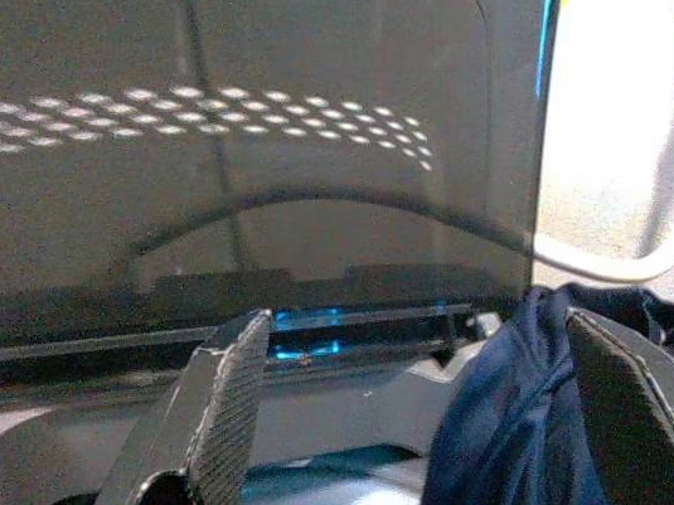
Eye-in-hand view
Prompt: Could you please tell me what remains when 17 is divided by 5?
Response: The remainder is 2, because 5 goes into 17 three times to make 15.

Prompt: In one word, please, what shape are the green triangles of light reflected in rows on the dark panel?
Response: Ovals

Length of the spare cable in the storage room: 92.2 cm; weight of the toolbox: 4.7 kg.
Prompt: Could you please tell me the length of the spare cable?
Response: 92.2 cm

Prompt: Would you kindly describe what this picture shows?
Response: Two dark gripper fingers with textured surfaces reach toward a dark, glossy panel that reflects rows of bright spots, with a bunched dark blue cloth at the lower right.

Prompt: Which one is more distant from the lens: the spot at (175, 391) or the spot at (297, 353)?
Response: spot at (297, 353)

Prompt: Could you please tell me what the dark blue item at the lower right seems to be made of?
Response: It seems to be made of fabric.

